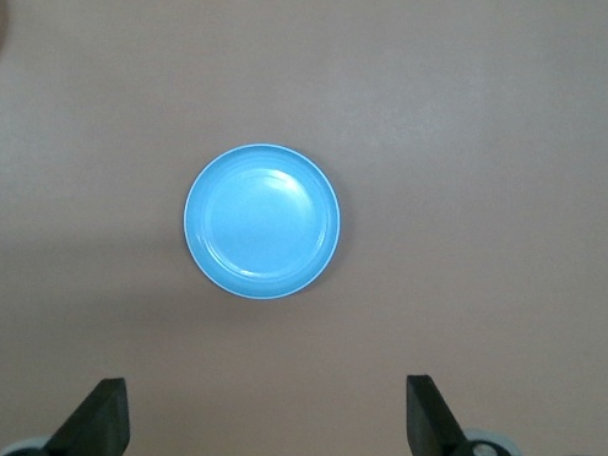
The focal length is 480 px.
The spot at pixel 281,288 and the blue plate near 261,222 are 8.9 cm apart.
Measured from the camera, the blue plate near 261,222 is 61.8 cm away.
From the look of it, the spot at pixel 281,288 is 61.7 cm from the camera.
From the lens, the spot at pixel 63,199 is about 62.4 cm away.
From the lens, the spot at pixel 575,133 is about 60.4 cm away.
In this image, the depth of the spot at pixel 368,98 is roughly 60.3 cm.
